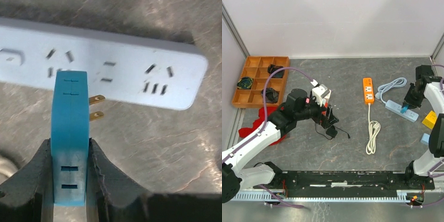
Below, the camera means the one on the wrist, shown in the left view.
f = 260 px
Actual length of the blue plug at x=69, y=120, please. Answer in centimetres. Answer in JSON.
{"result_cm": 6.8}

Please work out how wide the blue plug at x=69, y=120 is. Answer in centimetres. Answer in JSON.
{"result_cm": 1.6}

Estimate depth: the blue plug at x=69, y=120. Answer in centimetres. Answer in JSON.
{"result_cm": 11.3}

